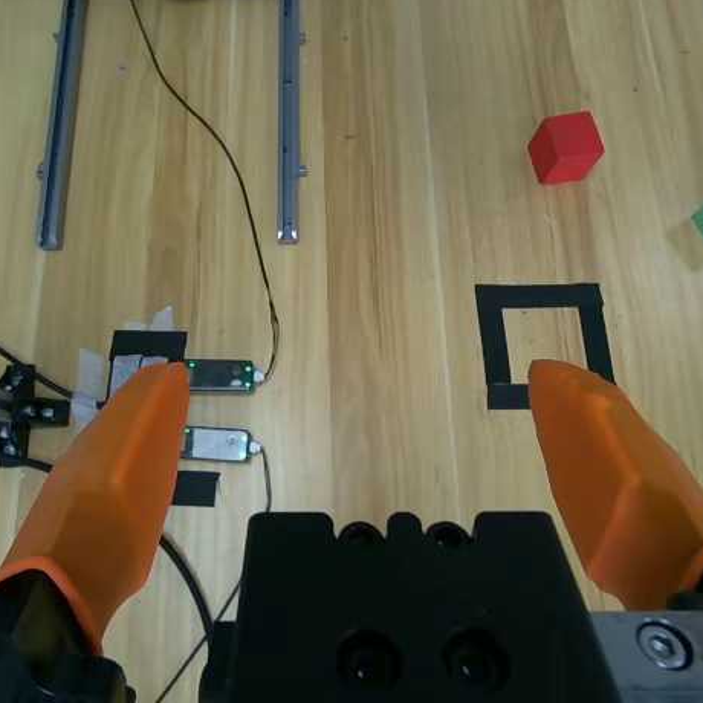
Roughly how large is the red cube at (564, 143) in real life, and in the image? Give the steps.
Physical span: about 5.5 cm
Edge pixels: (555, 116), (576, 179)
Span in the image = sqrt((576 - 555)^2 + (179 - 116)^2) = 66 px
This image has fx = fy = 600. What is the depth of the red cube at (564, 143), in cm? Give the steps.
Depth = focal length * physical span / span in the image = 600 * 5.5 / 66 = 50.0 cm
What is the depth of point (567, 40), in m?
0.553
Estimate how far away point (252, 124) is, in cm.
51.4
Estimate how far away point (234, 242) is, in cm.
48.4
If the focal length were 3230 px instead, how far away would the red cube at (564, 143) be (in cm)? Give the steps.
Depth = focal length * physical span / span in the image = 3230 * 5.5 / 66 = 269.2 cm
